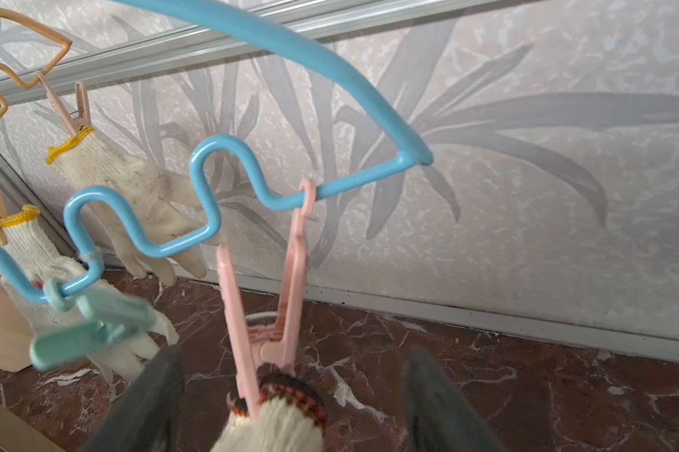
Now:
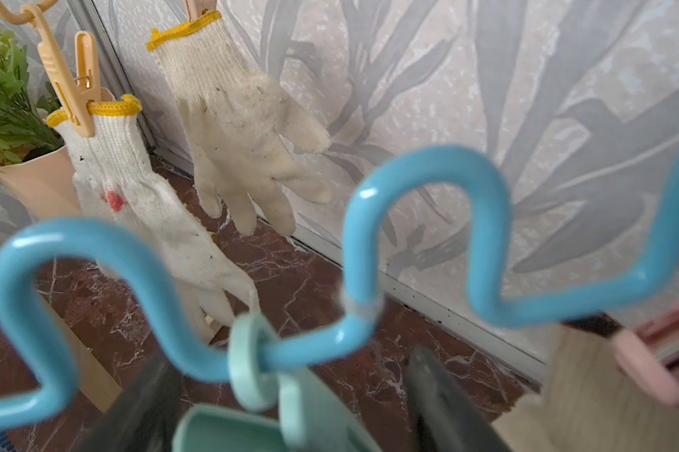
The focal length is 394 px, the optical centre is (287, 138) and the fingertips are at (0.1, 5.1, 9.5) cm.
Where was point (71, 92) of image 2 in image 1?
out of view
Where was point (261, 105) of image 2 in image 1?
[143, 184]
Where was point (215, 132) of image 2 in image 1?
[115, 212]
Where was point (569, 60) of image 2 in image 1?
[321, 87]
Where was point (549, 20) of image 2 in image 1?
[299, 66]
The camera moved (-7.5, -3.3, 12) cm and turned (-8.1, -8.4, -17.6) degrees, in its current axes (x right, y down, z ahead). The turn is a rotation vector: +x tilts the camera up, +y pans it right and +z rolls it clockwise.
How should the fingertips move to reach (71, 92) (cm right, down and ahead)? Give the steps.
Match in image 1: out of view, so can't triangulate
Depth by eye ≈ 23.1 cm
Right of the camera ≈ -12.7 cm
Down from the camera ≈ -2.5 cm
Offset = (right, down, depth) - fingertips = (-12.7, -2.5, 23.1) - (0.1, 5.1, 9.5) = (-12.8, -7.6, 13.6) cm
Is that point where the fingertips would close? no
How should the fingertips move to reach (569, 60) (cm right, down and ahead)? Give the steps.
Match in image 1: (321, 87)
Lens distortion: small
Without the rotation = (321, 87) rotated by (8.1, 8.4, 17.6) degrees = (405, 50)
Disparity in x = 405 - 569 = -164 px
Pixels from centre = 405 - 287 = 118 px
Depth = (focal length · move right - pixels from centre · move ahead) / disparity = (394 · (-7.5) - 118 · 12) / (-164) = (-2955 - 1416) / (-164) = -4371 / (-164) = 26.7 cm
Right of the camera ≈ 19.2 cm
Down from the camera ≈ -5.0 cm
Offset = (right, down, depth) - fingertips = (19.2, -5.0, 26.7) - (0.1, 5.1, 9.5) = (19.1, -10.1, 17.2) cm
Is that point where the fingertips would close? no
